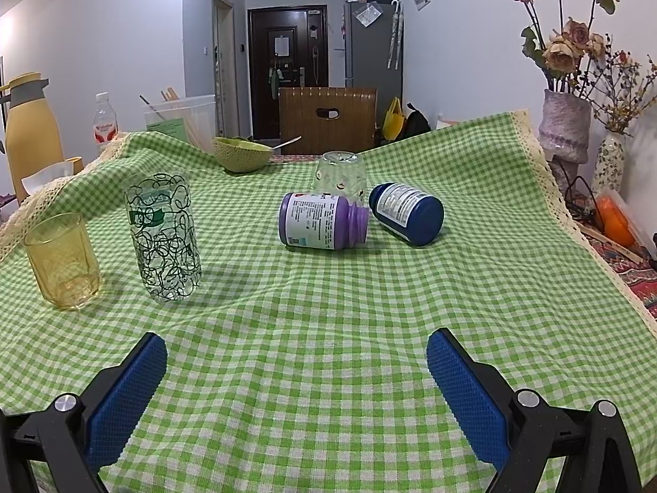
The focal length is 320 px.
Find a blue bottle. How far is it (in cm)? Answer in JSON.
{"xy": [411, 213], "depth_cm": 35.8}
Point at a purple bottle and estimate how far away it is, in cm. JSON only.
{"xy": [324, 222], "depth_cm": 34.9}
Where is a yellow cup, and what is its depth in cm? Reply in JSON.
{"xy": [58, 246], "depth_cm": 25.1}
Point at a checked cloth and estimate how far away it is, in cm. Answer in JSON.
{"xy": [298, 419], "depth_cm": 18.7}
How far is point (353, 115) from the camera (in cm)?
119.1
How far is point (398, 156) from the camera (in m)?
0.632
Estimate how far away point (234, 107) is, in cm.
395.7
